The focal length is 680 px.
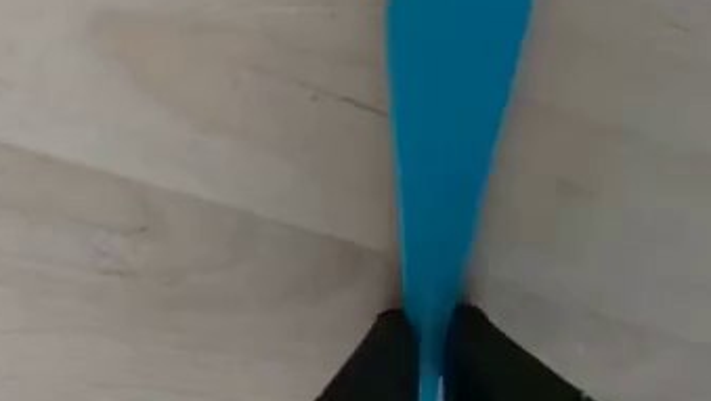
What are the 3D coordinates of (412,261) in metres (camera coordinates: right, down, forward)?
(0.007, 0.008, 0.088)

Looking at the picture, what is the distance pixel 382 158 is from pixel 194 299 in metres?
0.03

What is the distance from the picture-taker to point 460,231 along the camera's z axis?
0.278 ft

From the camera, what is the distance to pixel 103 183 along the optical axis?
78mm

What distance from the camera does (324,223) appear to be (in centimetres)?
8.2

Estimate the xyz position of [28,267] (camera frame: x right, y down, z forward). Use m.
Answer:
(-0.040, 0.008, 0.082)

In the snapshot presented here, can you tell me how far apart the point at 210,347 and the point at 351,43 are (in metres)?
0.04

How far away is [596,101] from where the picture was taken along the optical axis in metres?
0.08

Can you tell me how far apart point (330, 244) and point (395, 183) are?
11mm

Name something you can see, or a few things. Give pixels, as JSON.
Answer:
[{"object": "blue handle", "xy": [458, 89]}]

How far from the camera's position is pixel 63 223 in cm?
8.0

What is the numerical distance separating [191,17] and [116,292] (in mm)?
36

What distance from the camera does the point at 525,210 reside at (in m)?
0.08

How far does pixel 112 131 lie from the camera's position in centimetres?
7.5

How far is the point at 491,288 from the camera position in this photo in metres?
0.09
